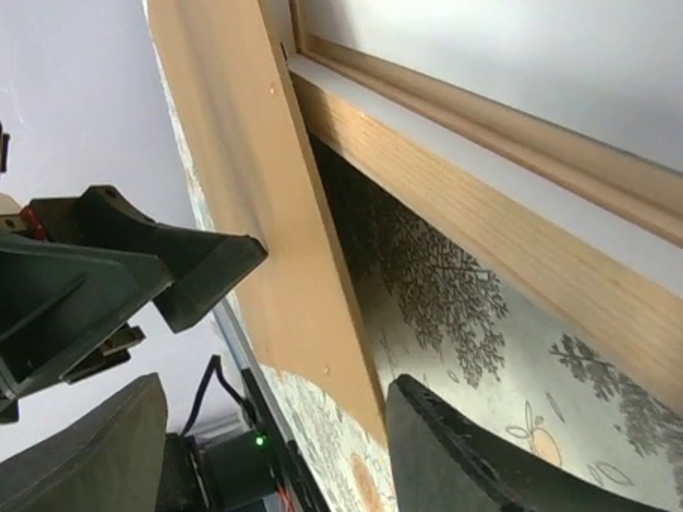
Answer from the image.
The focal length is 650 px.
range delta the point at (272, 410) minus the point at (77, 340)	0.33 metres
distance between the point at (116, 325) and the point at (568, 95)	0.20 metres
the point at (491, 126) z distance from camera	0.12 metres
measured depth of the point at (92, 277)	0.26 metres
